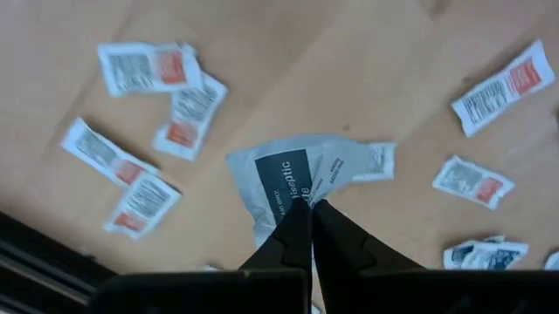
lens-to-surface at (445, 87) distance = 18.6 cm
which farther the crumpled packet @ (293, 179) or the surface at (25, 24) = the surface at (25, 24)
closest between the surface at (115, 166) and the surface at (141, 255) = the surface at (115, 166)
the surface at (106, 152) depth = 19.5 cm
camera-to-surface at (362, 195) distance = 21.8 cm
